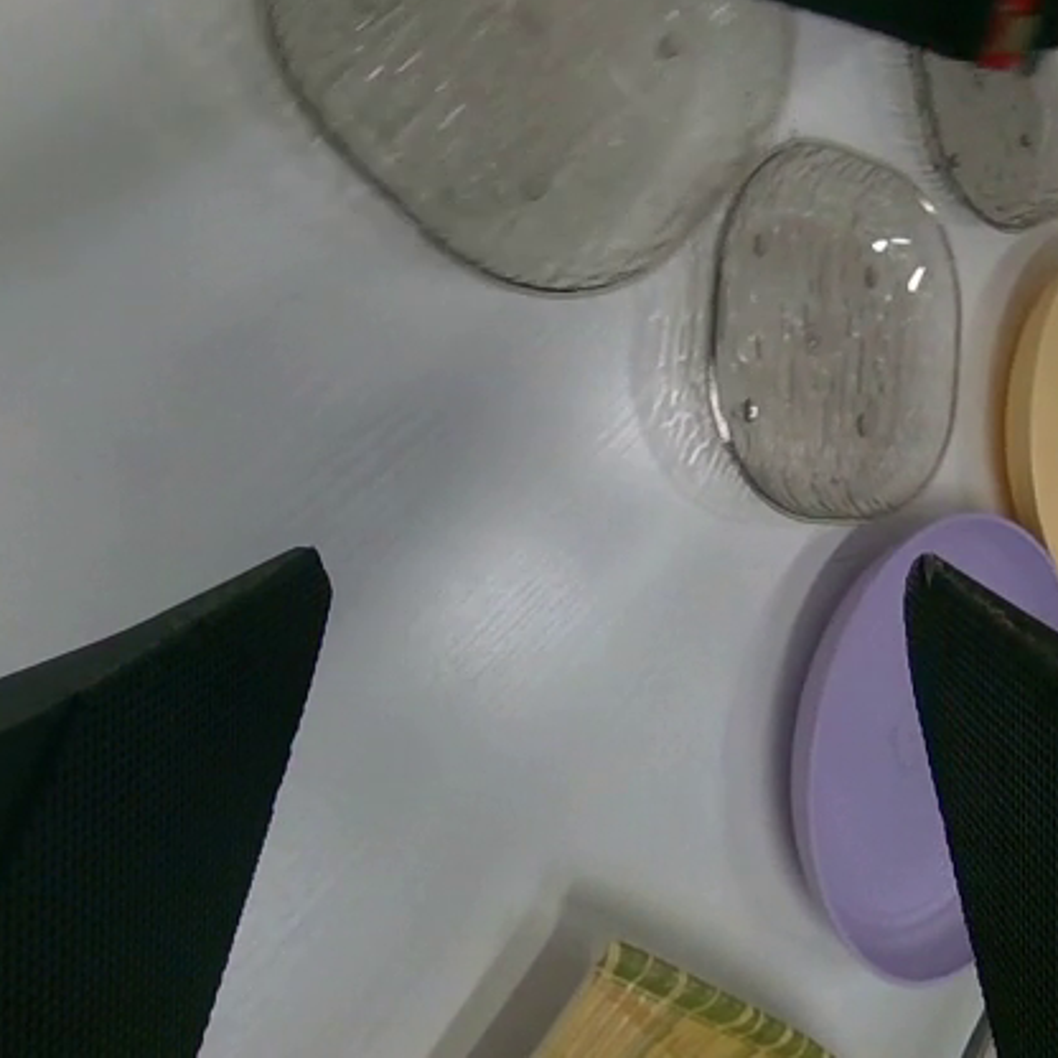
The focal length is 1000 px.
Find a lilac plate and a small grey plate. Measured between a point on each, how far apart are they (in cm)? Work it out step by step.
Lilac plate: pixel (871, 840), depth ~ 41.3 cm
Small grey plate: pixel (838, 283), depth ~ 40.6 cm
Gap across the image ~ 23.0 cm
Depth gap = 41.3 - 40.6 = 0.7 cm
Total distance = sqrt(gap across the image**2 + depth gap**2) = sqrt(23.0**2 + 0.7**2) = 23.0 cm
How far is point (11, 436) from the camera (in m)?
0.228
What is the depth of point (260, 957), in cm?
26.5
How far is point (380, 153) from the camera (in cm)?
28.3
